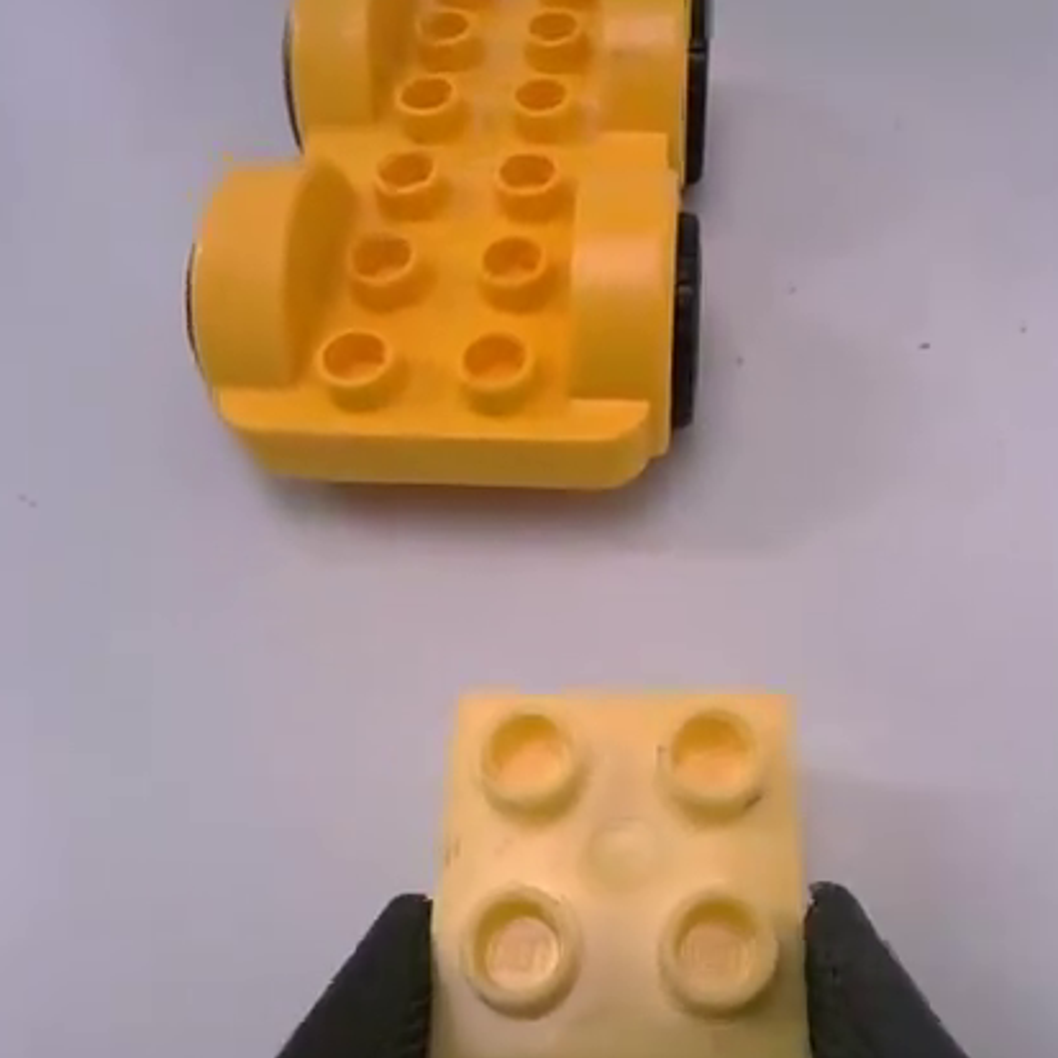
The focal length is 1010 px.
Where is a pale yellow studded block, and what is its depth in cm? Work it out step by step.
Location: (621, 892)
Opposite edges: (434, 940), (800, 940)
Apparent span = 800 - 434 = 366 px
Actual span ≈ 3.0 cm
Distance = focal length * actual span / apparent span = 1010 * 3.0 / 366 = 8.3 cm
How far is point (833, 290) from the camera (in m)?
0.15
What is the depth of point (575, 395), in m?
0.12
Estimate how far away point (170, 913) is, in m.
0.11
